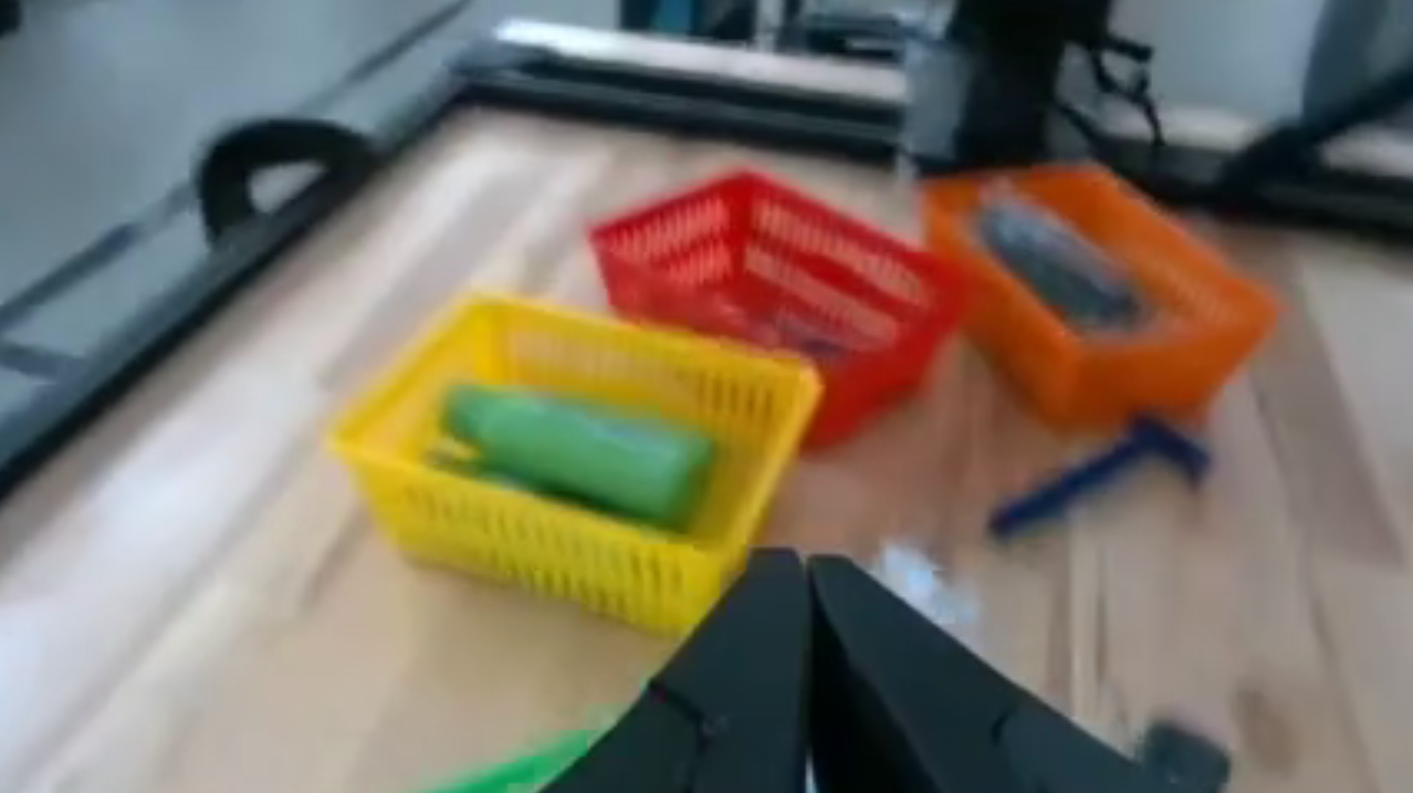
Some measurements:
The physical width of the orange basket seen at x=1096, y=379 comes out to 7 in.
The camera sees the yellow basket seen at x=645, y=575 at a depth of 14 in.
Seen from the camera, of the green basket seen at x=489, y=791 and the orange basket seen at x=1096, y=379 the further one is the orange basket.
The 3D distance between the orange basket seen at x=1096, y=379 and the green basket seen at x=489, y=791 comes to 12 in.
